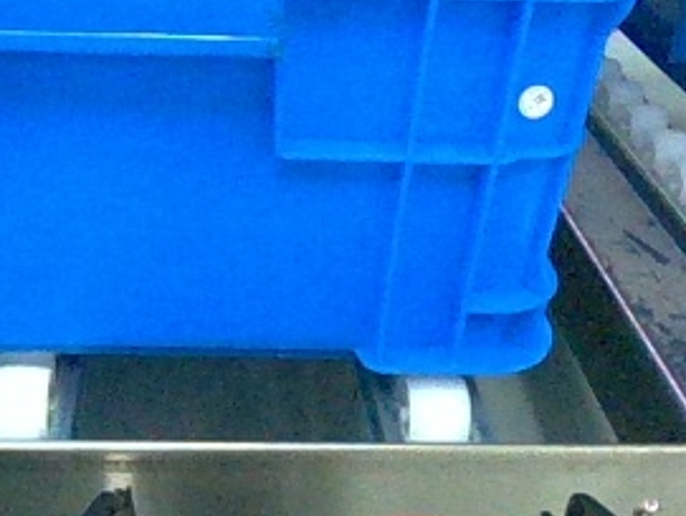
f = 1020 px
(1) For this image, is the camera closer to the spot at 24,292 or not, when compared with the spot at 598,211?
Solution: yes
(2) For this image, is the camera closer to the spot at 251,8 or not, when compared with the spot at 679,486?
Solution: yes
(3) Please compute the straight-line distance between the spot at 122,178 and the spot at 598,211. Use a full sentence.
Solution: A string stretched from the spot at 122,178 to the spot at 598,211 would measure 0.212 metres.
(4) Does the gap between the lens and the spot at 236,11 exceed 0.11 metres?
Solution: yes
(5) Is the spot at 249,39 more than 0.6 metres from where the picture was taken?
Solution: no
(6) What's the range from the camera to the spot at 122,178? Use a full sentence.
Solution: Along the camera's viewing axis, the spot at 122,178 is 0.296 metres out.
